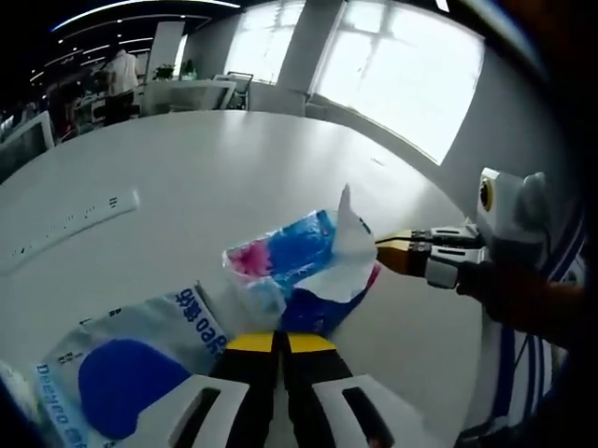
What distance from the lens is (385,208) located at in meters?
0.40

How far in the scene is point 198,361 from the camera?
0.13 metres

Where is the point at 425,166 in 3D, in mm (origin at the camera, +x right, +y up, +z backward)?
(1217, 636, -1417)

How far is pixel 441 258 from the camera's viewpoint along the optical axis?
0.13m

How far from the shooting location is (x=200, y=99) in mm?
649

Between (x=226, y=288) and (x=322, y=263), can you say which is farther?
(x=226, y=288)

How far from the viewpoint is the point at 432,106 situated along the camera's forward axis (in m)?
1.12

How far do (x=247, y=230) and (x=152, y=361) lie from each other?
0.619 ft

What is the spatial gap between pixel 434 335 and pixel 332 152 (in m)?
0.50

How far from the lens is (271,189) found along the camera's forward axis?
0.32 m

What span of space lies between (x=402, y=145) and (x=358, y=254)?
192.5 centimetres

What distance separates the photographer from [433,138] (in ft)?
4.14

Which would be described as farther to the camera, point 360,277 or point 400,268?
point 400,268

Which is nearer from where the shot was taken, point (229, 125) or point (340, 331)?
point (340, 331)

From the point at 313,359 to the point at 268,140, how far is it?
508 millimetres

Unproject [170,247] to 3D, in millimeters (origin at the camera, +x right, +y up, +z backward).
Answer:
(-142, -13, -201)

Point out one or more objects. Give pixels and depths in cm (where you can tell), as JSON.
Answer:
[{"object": "white-and-blue pouch", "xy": [131, 369]}, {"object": "power strip", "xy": [75, 219]}, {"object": "blue tissue pack", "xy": [304, 271], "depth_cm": 12.9}]

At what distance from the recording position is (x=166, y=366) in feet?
0.37
